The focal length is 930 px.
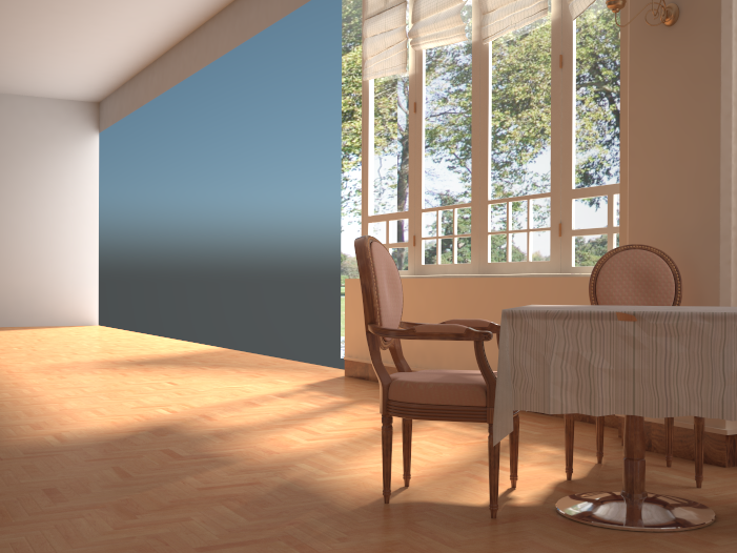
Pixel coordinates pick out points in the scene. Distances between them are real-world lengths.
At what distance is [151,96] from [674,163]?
10.9 metres

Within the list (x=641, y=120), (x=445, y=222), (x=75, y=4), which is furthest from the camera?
(x=75, y=4)

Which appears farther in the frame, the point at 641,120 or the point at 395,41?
the point at 395,41

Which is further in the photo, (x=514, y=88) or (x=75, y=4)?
(x=75, y=4)

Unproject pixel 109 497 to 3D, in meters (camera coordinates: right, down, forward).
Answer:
(-0.91, 0.78, 3.27)

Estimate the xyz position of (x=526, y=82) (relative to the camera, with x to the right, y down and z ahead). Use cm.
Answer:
(99, -121, 584)

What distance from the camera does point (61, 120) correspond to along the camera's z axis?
1652 centimetres

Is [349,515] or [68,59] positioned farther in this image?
[68,59]

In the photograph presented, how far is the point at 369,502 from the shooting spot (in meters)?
3.22

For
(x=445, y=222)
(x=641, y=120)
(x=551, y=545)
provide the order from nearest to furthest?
1. (x=551, y=545)
2. (x=641, y=120)
3. (x=445, y=222)

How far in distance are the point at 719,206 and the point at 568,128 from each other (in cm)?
172

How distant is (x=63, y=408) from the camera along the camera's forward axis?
5.62m

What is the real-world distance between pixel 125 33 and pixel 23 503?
9.99 metres

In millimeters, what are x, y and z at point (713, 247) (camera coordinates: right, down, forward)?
(1449, -121, 3902)

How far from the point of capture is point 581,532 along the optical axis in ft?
9.26

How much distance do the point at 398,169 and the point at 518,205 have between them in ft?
5.11

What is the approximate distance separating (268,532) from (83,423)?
2.53 metres

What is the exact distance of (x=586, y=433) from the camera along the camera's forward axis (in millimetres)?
4713

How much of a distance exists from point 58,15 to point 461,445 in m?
9.08

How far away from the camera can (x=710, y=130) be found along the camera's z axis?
12.9 feet

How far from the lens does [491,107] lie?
6.16m

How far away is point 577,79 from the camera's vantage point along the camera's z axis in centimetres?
542

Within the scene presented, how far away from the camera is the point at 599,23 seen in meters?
5.26
